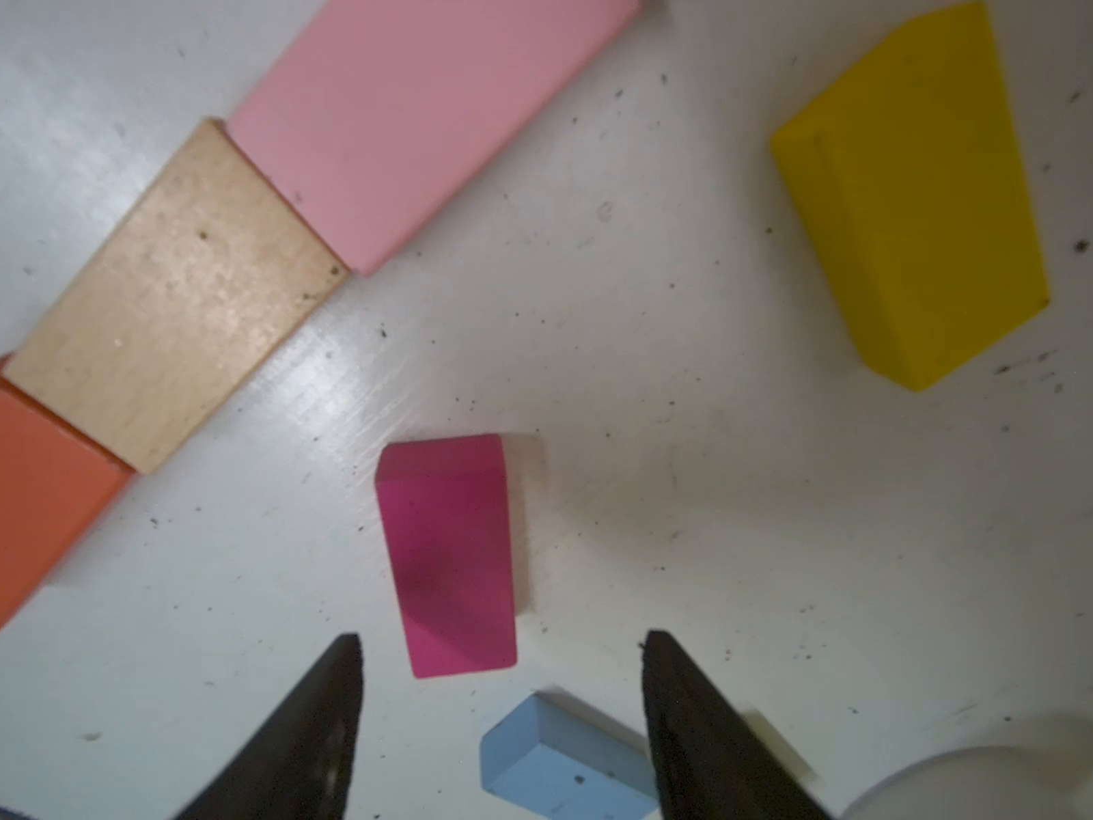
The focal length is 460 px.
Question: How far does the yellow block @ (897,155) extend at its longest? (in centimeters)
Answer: 6.3 cm

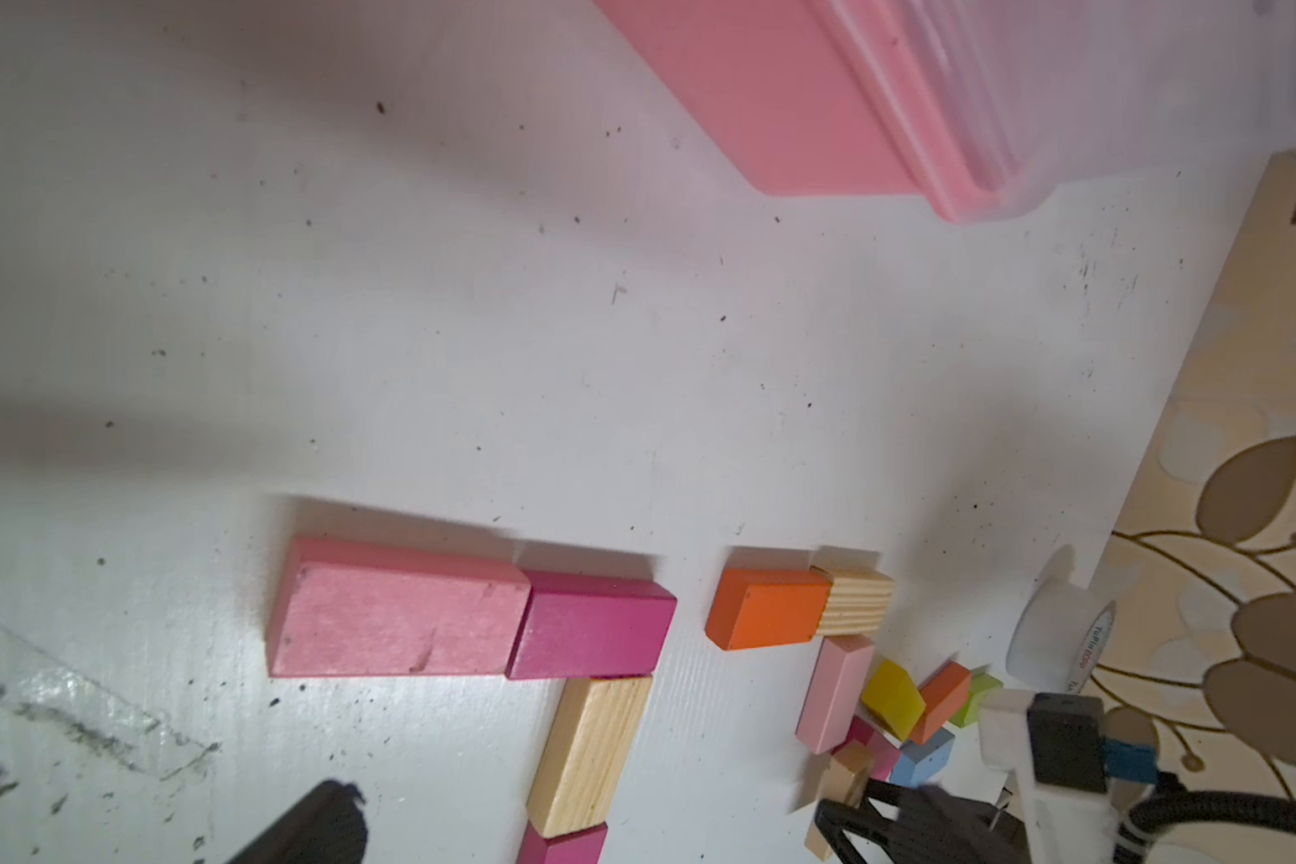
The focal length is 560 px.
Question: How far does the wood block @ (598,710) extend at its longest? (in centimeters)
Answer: 6.0 cm

